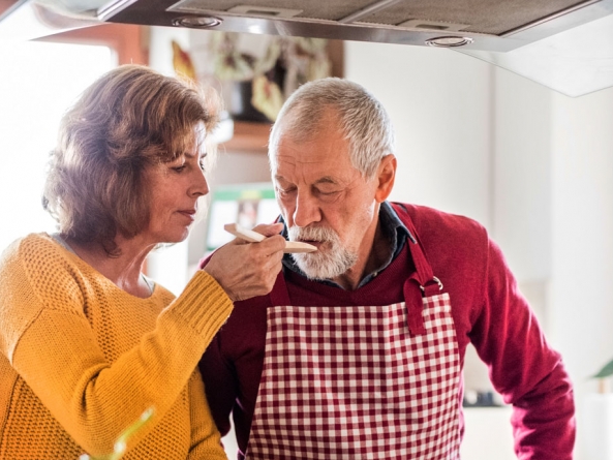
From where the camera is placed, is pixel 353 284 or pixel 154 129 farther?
pixel 353 284

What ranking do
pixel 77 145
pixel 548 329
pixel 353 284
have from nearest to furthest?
pixel 77 145, pixel 353 284, pixel 548 329

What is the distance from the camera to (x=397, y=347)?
1.61 metres

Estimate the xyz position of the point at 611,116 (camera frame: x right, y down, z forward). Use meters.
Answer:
(0.80, -0.30, 2.99)

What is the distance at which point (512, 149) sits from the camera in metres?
2.91

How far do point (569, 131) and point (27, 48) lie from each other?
1470mm

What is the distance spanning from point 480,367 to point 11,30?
75.6 inches

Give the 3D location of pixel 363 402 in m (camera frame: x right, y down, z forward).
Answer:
(0.08, 0.24, 1.60)

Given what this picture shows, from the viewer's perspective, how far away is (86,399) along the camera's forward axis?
1176mm

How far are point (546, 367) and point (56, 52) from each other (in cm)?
185

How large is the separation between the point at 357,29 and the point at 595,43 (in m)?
0.30

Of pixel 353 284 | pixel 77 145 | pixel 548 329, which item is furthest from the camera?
pixel 548 329

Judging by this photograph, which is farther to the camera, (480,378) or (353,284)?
(480,378)

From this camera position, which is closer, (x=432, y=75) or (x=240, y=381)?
(x=240, y=381)

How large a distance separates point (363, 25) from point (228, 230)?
11.3 inches

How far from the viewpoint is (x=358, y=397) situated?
5.26ft

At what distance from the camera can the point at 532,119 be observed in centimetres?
288

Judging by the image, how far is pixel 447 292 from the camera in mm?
1681

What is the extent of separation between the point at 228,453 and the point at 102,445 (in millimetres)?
1188

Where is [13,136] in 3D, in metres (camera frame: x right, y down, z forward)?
(-0.80, -0.26, 3.06)

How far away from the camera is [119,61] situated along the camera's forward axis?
3141 millimetres

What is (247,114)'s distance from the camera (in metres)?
2.91

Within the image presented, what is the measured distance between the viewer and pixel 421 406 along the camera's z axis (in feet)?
5.30
